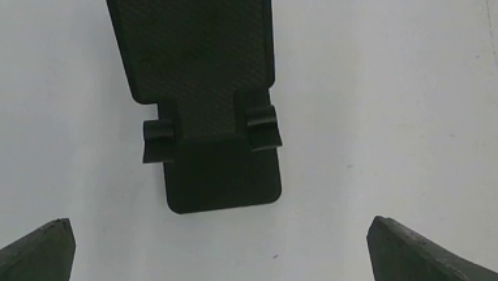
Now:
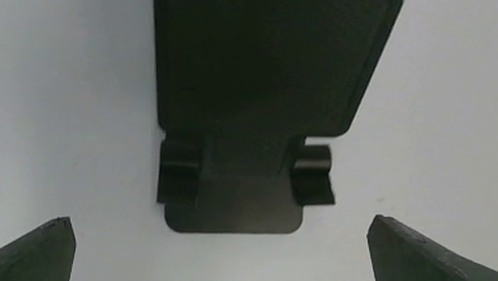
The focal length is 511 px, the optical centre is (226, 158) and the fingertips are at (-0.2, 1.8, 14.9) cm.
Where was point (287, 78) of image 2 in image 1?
[212, 41]
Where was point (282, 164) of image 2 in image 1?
[236, 122]
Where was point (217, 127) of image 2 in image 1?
[176, 94]
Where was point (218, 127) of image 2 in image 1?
[177, 94]
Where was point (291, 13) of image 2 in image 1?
out of view
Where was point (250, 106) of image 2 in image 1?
[195, 70]
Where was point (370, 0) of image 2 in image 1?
out of view
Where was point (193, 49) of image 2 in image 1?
[140, 28]
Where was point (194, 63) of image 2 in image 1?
[144, 40]
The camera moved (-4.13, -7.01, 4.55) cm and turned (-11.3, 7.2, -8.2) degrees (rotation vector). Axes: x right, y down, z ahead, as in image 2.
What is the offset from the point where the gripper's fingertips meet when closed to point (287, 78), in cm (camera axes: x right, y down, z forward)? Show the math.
Match in image 1: (212, 41)
Lens distortion: small
Without the rotation = (212, 41) rotated by (11.3, -7.2, 8.2) degrees = (170, -79)
Shift in y = -79 - 78 = -157 px
Pixels from centre = -79 - 158 = -237 px
Depth = (focal length * move down - pixels from centre * move ahead) / shift = (511 * (-7.01) - (-237) * 4.55) / (-157) = (-3582.11 - (-1078.35)) / (-157) = -2503.76 / (-157) = 15.9 cm
Right of the camera = (x - centre x) * depth / focal length = (287 - 226) * 15.9 / 511 = 1.9 cm
Down from the camera = (y - centre y) * depth / focal length = (78 - 158) * 15.9 / 511 = -2.5 cm
From the fingertips = (right, down, depth) - fingertips = (1.9, -2.5, 15.9) - (-0.2, 1.8, 14.9) = (2.1, -4.3, 1.0) cm
Would the fingertips close on that exact spot? no
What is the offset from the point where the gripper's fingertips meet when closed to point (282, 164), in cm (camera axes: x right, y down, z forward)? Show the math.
Match in image 1: (236, 122)
Lens distortion: small
Without the rotation = (236, 122) rotated by (11.3, -7.2, 8.2) degrees = (184, 15)
Shift in y = 15 - 164 = -149 px
Pixels from centre = 15 - 158 = -143 px
Depth = (focal length * move down - pixels from centre * move ahead) / shift = (511 * (-7.01) - (-143) * 4.55) / (-149) = (-3582.11 - (-650.65)) / (-149) = -2931.46 / (-149) = 19.7 cm
Right of the camera = (x - centre x) * depth / focal length = (282 - 226) * 19.7 / 511 = 2.2 cm
Down from the camera = (y - centre y) * depth / focal length = (164 - 158) * 19.7 / 511 = 0.2 cm
From the fingertips = (right, down, depth) - fingertips = (2.2, 0.2, 19.7) - (-0.2, 1.8, 14.9) = (2.4, -1.6, 4.8) cm
Would the fingertips close on that exact spot? no
